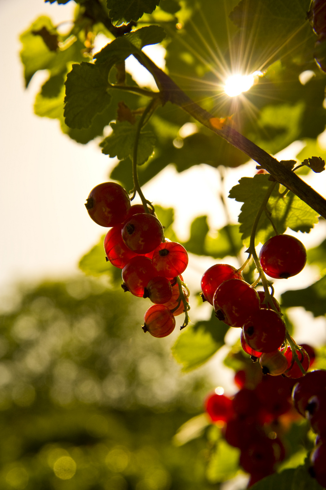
the berry stem at (253, 246) depth value (centimetres): 9.0
the red currant bunch at (142, 256) observed depth (centimetres): 9.9
the spot at pixel (280, 250) distance from lens (centimetres): 8.8
range to the spot at pixel (219, 94) (centimetres): 13.9
the spot at pixel (230, 301) camera distance (centimetres): 8.7
